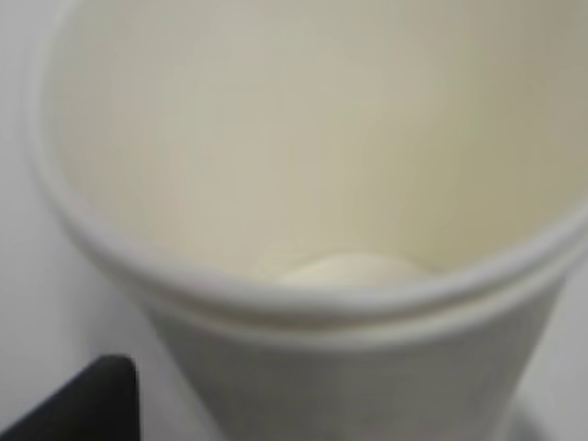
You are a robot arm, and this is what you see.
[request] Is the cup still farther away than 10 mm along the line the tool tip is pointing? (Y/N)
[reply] Y.
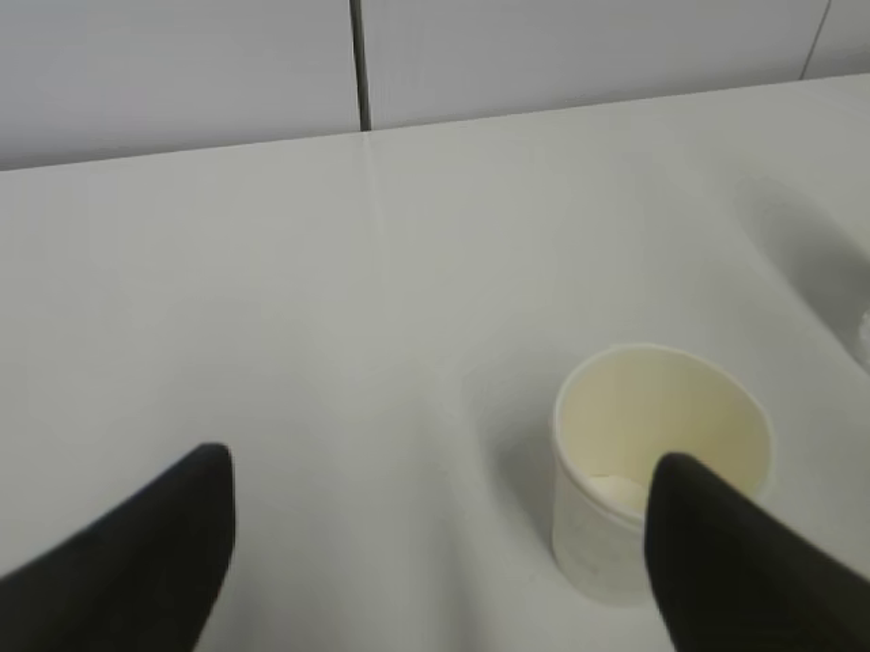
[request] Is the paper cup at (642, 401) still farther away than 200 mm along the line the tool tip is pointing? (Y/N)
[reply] N.
